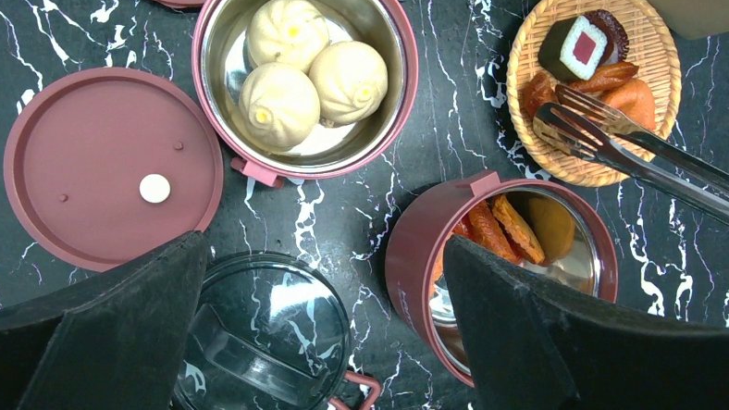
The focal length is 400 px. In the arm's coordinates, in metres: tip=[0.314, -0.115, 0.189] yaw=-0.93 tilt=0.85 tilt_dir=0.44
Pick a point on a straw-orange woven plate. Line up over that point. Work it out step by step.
Straw-orange woven plate: at (661, 50)
Where the gripper would land: (277, 204)
Offset right in the image ≈ 0.347 m
Offset up in the image ≈ 0.138 m
Image right, in the arm's axes = (cos(yaw), sin(yaw)) = (cos(-0.93), sin(-0.93)) = (0.598, -0.802)
Image up, in the arm's axes = (-sin(yaw), cos(yaw)) = (0.802, 0.598)
Move = offset right * image right + offset up * image up = 0.347 * (0.598, -0.802) + 0.138 * (0.802, 0.598) = (0.318, -0.196) m
Goal = tip + move = (0.314, -0.115) + (0.318, -0.196) = (0.632, -0.311) m
Distance to move = sqrt(0.318^2 + (-0.196)^2) = 0.374 m
Lined up to begin with (within 0.02 m)? 0.374 >= 0.02, so no
